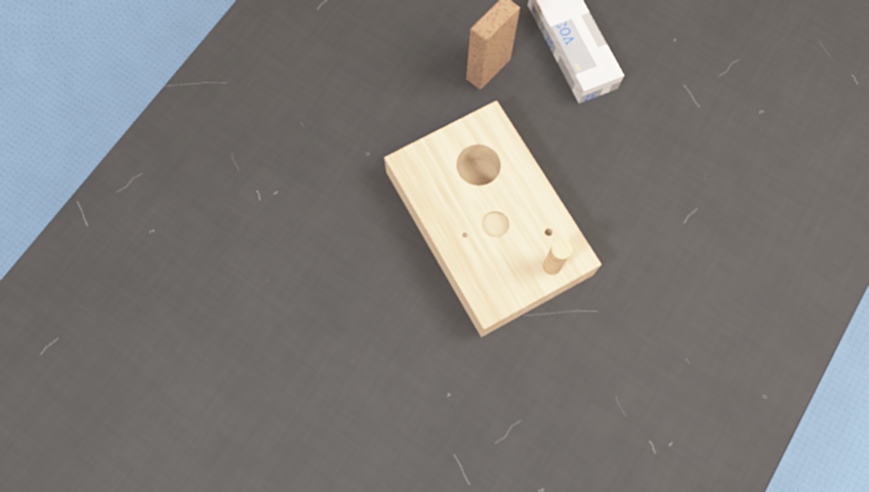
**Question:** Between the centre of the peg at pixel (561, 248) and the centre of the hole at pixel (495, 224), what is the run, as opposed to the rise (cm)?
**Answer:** Approximately 6 centimetres

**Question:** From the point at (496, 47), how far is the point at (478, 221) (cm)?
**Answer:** Approximately 15 centimetres

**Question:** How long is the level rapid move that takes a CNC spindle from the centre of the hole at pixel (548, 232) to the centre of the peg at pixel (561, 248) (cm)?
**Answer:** Approximately 3 centimetres

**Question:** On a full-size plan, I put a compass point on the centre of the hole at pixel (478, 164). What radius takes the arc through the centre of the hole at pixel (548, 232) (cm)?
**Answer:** Approximately 8 centimetres

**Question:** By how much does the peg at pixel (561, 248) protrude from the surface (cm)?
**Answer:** Approximately 5 centimetres

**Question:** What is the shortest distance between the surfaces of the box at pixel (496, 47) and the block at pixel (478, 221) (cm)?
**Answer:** Approximately 3 centimetres

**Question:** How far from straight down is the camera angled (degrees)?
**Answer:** Approximately 17°

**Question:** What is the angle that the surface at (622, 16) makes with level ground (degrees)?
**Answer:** Approximately 0°

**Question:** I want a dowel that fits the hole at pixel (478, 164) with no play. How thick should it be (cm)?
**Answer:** Approximately 4 centimetres

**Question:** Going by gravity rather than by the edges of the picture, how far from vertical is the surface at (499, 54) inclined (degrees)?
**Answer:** Approximately 0°

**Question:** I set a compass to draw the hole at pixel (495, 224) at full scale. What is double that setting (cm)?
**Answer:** Approximately 2 centimetres

